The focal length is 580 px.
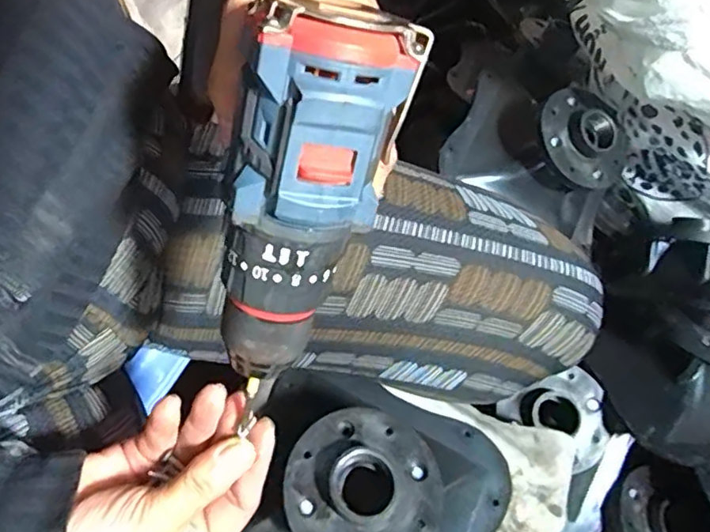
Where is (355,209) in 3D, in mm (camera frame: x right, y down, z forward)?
(0, -21, 206)

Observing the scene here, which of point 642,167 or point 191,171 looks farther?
point 642,167

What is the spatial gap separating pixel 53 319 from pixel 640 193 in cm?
61.2

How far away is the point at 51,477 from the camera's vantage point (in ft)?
0.939

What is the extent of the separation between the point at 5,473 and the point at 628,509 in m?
0.530

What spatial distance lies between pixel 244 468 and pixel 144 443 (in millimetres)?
62

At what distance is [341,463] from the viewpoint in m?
0.362

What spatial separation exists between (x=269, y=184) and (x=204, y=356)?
28.8cm

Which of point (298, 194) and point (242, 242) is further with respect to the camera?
point (242, 242)

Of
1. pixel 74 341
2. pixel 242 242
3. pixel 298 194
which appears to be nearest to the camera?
pixel 298 194

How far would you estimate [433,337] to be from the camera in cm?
41.5

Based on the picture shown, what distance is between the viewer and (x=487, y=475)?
44.9cm

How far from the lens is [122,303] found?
36.7 centimetres

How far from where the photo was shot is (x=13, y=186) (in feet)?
0.677

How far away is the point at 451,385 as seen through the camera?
0.435 metres

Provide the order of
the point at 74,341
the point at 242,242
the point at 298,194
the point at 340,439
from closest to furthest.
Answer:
the point at 298,194
the point at 242,242
the point at 74,341
the point at 340,439

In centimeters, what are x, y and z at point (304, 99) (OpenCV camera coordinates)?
(-1.6, -5.3, 17.8)

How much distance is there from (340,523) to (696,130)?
493mm

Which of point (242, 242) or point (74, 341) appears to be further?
point (74, 341)

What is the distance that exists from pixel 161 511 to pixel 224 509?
0.034 metres

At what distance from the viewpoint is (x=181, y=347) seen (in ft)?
1.458

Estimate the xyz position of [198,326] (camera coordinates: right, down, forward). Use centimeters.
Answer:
(-11.5, 4.3, 42.3)

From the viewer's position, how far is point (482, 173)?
55.3cm
